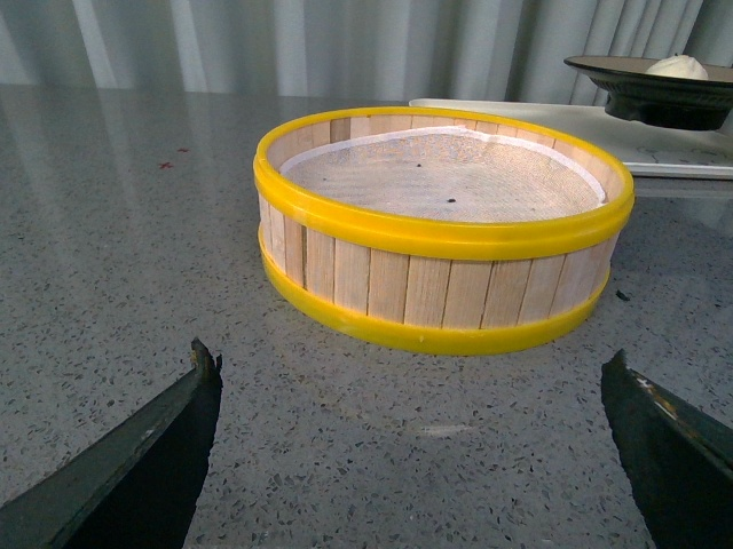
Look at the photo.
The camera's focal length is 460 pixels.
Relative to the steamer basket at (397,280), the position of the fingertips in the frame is lower.
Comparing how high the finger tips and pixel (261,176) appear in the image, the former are lower.
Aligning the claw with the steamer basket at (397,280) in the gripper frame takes 0.5 centimeters right and 3.1 centimeters down.
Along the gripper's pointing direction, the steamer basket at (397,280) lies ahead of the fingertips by 9.6 centimeters.
